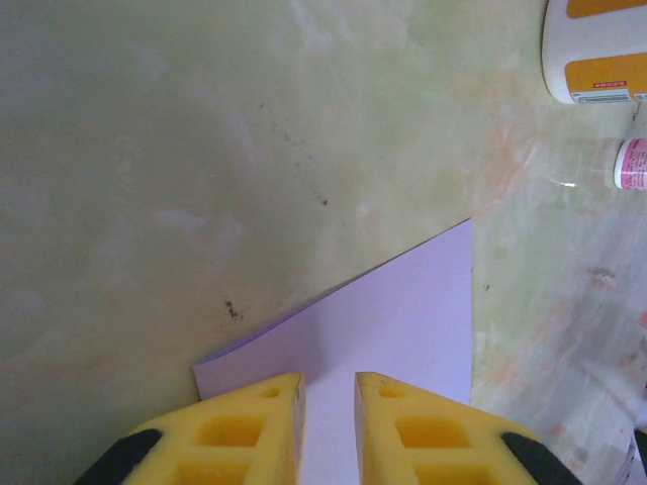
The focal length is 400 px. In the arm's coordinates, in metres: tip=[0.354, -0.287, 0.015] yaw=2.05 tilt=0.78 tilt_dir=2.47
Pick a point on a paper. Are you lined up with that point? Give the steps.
Paper: at (404, 313)
Where the gripper would land if lowered vertically: (320, 362)
Error right in the picture ≈ 0.033 m
Error up in the picture ≈ 0.004 m
Picture right, in the arm's axes = (cos(yaw), sin(yaw)) = (cos(2.05), sin(2.05)) = (-0.461, 0.887)
Picture up, in the arm's axes = (-sin(yaw), cos(yaw)) = (-0.887, -0.461)
Move = error right * picture right + error up * picture up = 0.033 * (-0.461, 0.887) + 0.004 * (-0.887, -0.461) = (-0.019, 0.027) m
New position = tip + move = (0.354, -0.287) + (-0.019, 0.027) = (0.335, -0.260) m
Length of the move = sqrt((-0.019)^2 + 0.027^2) = 0.033 m
Lined up (within 0.02 m)? 0.033 >= 0.02, so no
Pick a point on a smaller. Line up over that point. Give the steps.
Smaller: at (631, 164)
Where the gripper would land if lowered vertically: (320, 362)
Error right in the picture ≈ 0.219 m
Error up in the picture ≈ 0.046 m
Picture right, in the arm's axes = (cos(yaw), sin(yaw)) = (cos(2.05), sin(2.05)) = (-0.461, 0.887)
Picture up, in the arm's axes = (-sin(yaw), cos(yaw)) = (-0.887, -0.461)
Move = error right * picture right + error up * picture up = 0.219 * (-0.461, 0.887) + 0.046 * (-0.887, -0.461) = (-0.142, 0.173) m
New position = tip + move = (0.354, -0.287) + (-0.142, 0.173) = (0.212, -0.114) m
Length of the move = sqrt((-0.142)^2 + 0.173^2) = 0.224 m
Already lined up (within 0.02 m)? 0.224 >= 0.02, so no
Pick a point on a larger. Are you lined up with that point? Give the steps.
Larger: at (597, 45)
Where the gripper would land if lowered vertically: (320, 362)
Error right in the picture ≈ 0.099 m
Error up in the picture ≈ 0.084 m
Picture right, in the arm's axes = (cos(yaw), sin(yaw)) = (cos(2.05), sin(2.05)) = (-0.461, 0.887)
Picture up, in the arm's axes = (-sin(yaw), cos(yaw)) = (-0.887, -0.461)
Move = error right * picture right + error up * picture up = 0.099 * (-0.461, 0.887) + 0.084 * (-0.887, -0.461) = (-0.120, 0.049) m
New position = tip + move = (0.354, -0.287) + (-0.120, 0.049) = (0.234, -0.238) m
Length of the move = sqrt((-0.120)^2 + 0.049^2) = 0.130 m
Lined up (within 0.02 m)? 0.130 >= 0.02, so no
